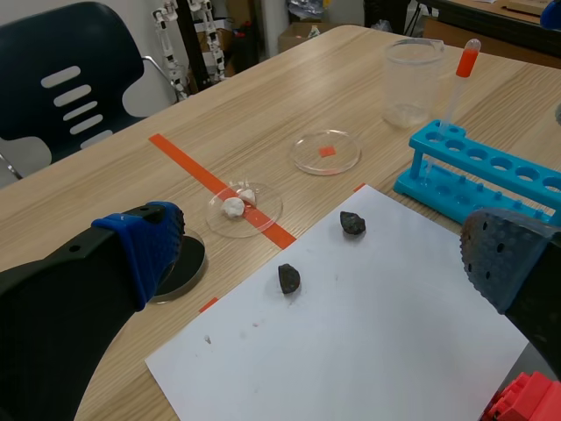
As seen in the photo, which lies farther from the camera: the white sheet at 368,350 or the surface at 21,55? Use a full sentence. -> Given the white sheet at 368,350 and the surface at 21,55, the farther one from the lens is the surface at 21,55.
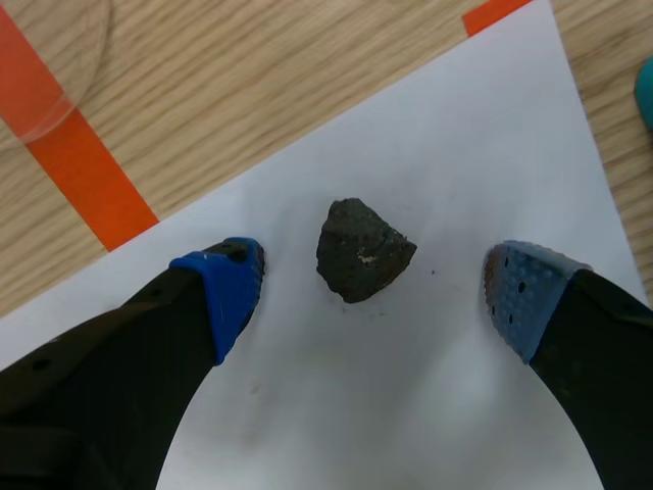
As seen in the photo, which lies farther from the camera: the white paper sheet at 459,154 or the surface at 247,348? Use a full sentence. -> Given the white paper sheet at 459,154 and the surface at 247,348, the farther one from the lens is the surface at 247,348.
